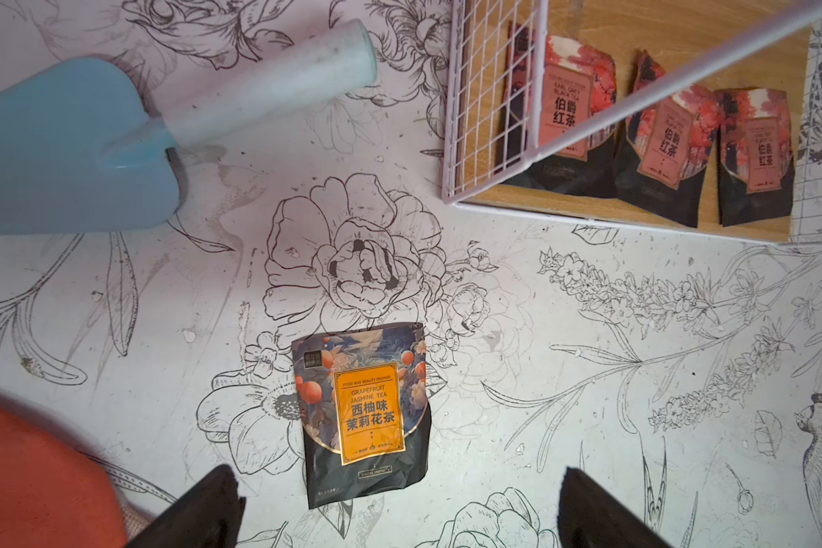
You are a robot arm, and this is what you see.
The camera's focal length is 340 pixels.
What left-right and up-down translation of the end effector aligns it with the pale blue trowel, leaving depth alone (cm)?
left: 15.8 / up: 7.1
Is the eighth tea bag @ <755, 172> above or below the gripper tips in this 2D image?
above
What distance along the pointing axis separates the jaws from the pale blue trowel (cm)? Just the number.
9.9
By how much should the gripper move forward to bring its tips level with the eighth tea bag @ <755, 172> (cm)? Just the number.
19.6
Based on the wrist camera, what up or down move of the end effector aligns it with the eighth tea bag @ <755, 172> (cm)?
up: 5.2
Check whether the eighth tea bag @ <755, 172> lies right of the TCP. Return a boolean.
true
